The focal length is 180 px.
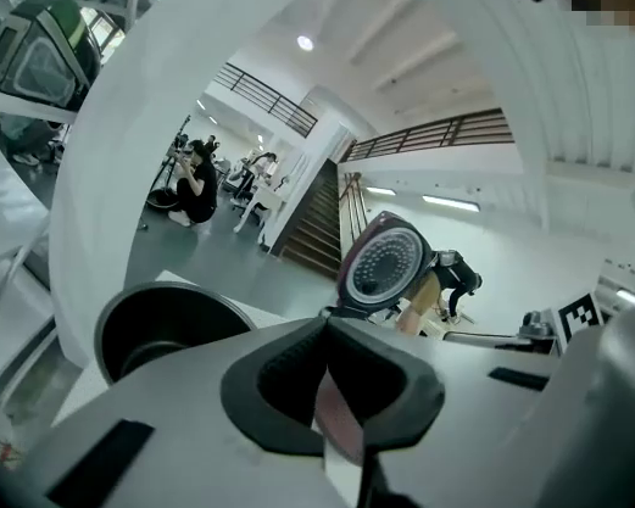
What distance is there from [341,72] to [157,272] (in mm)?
6689

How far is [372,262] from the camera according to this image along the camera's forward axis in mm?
448

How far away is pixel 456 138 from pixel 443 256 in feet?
7.486

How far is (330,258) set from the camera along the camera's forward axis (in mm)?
3308

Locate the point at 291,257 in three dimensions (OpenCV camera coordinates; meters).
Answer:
(-0.400, 0.060, 2.866)

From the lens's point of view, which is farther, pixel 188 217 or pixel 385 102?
pixel 385 102

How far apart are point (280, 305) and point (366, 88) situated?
661.2 centimetres

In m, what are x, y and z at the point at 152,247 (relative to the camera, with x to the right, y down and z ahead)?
(-1.296, -0.012, 1.175)

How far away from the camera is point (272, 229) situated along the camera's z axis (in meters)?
2.509

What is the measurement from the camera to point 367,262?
44.2 centimetres

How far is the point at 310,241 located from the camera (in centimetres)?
321.7

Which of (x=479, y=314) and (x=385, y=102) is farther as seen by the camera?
(x=385, y=102)

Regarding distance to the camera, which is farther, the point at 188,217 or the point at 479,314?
the point at 479,314

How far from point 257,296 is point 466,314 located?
9.704ft

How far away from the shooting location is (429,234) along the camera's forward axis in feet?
11.284

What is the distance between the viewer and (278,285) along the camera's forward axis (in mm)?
2024

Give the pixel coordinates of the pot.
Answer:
(160, 328)

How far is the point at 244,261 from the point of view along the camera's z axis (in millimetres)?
2009
